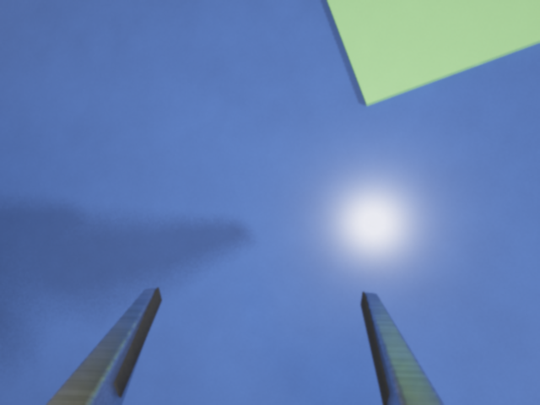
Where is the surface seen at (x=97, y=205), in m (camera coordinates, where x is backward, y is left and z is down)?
(-0.200, 0.097, 0.002)

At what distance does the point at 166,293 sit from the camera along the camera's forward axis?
0.180 meters

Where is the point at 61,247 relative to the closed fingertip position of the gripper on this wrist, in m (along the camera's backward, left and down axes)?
(-0.080, 0.115, -0.006)

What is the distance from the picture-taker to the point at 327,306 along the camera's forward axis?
6.26 inches

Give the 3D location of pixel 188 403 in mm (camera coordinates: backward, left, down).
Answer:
(-167, 38, 95)

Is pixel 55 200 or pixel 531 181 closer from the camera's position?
pixel 531 181

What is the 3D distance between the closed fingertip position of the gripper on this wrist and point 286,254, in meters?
0.049

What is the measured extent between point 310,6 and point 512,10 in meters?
0.094

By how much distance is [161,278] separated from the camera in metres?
0.182

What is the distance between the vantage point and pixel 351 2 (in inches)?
7.09

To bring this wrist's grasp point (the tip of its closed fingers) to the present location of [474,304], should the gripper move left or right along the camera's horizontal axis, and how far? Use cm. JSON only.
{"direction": "right", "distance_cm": 8.7}

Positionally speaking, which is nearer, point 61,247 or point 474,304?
point 474,304

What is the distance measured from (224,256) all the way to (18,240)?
0.131m

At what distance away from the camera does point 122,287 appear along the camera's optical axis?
0.187 meters

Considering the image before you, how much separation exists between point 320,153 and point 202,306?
95mm

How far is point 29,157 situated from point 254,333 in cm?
17.5

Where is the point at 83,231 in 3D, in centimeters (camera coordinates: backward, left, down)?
(-19.9, 10.5, 1.6)

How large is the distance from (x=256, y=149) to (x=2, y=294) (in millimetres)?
170

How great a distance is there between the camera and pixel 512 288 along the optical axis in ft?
0.468

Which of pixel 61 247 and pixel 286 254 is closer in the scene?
pixel 286 254

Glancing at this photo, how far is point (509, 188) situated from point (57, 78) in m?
0.258

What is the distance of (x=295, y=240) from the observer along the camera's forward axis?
16.8 cm

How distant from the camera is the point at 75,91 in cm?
21.9

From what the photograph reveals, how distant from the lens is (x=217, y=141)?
188mm
